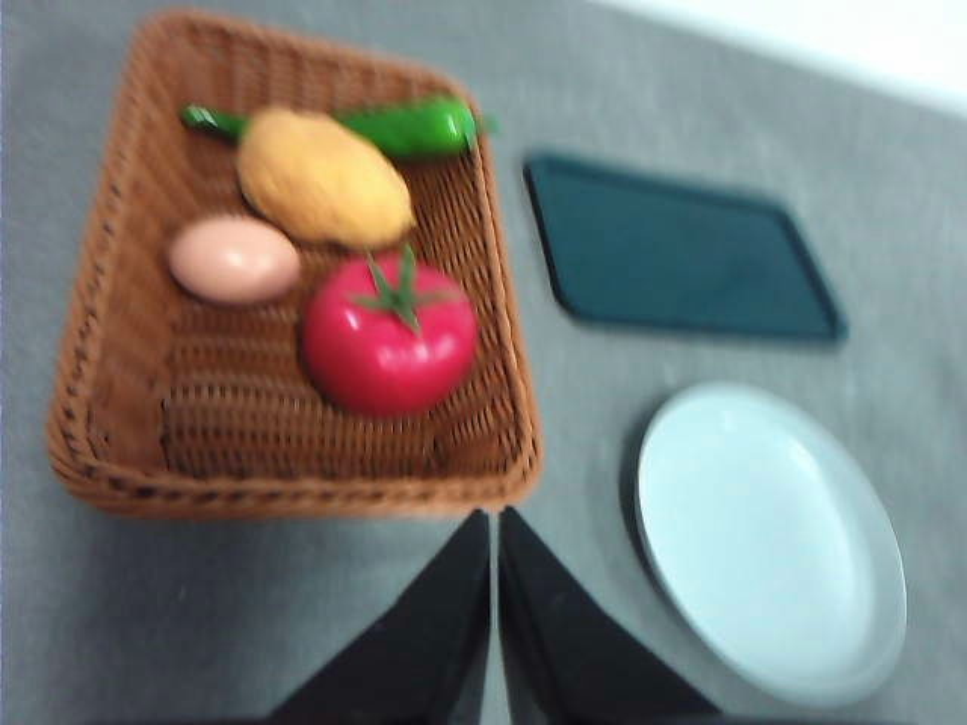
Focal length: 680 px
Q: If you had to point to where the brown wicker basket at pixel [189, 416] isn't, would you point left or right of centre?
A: Right
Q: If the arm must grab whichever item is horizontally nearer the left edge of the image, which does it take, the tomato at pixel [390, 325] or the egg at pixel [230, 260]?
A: The egg
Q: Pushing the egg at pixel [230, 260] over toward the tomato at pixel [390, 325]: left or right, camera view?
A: Right
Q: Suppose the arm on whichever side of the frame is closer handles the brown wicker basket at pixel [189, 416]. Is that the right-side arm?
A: No
